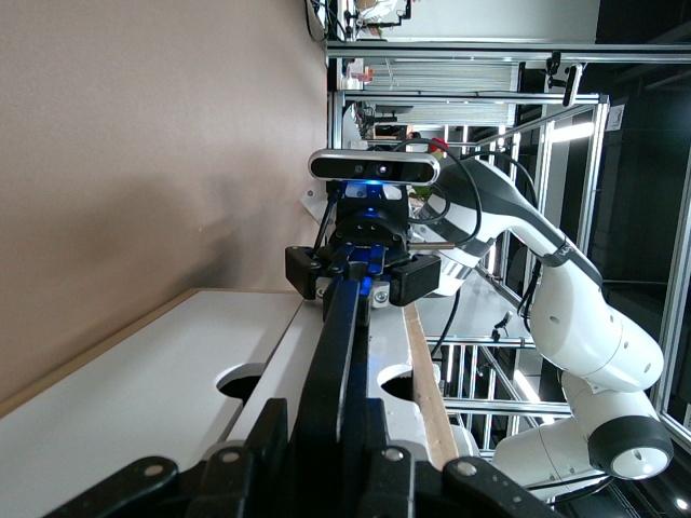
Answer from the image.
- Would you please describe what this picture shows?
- A white and dark grey robot arm with a camera mounted near its black gripper faces the viewer, beside white panels with cut-out holes, a plain beige surface and a metal frame.
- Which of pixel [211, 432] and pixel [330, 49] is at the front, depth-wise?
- pixel [211, 432]
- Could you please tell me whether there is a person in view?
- No, there is no person in view.
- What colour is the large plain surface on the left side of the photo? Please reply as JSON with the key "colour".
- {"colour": "beige"}
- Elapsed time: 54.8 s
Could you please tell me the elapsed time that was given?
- The elapsed time given is 54.8 s.
